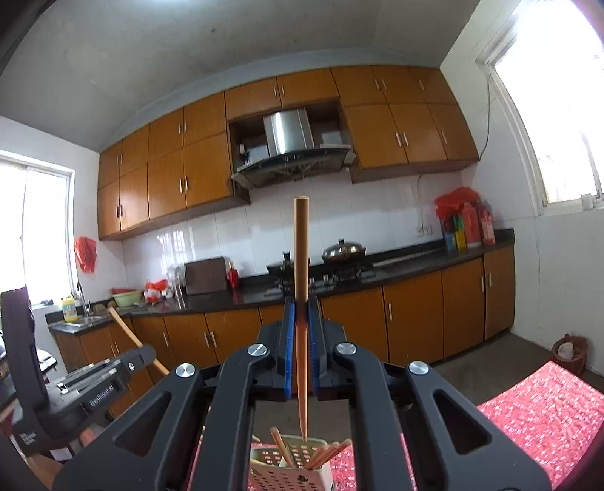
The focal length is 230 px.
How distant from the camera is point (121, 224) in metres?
1.628

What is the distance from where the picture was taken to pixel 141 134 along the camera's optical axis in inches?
63.48

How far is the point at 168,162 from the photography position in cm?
158.1

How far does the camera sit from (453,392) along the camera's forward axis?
0.051 m

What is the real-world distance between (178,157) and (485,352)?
276.2cm

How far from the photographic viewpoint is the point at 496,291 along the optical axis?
1.195m

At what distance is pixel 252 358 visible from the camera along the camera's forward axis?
73 mm

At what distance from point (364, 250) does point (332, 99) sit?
115.2 cm

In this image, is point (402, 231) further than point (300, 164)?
Yes

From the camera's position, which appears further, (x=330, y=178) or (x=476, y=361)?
(x=330, y=178)

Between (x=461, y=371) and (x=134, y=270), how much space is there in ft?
9.865

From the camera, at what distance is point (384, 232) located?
1809mm

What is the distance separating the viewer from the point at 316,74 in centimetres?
149.6

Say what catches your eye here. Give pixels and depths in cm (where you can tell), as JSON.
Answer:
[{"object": "dark kitchen counter", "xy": [415, 264]}, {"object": "lidded pot", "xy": [344, 251], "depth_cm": 146.8}]

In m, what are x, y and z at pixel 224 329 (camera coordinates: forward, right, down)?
(1.340, -0.485, 0.522)

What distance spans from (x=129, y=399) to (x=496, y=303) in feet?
9.080

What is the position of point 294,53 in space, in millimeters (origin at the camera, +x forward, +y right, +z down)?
(1540, -65, -1700)
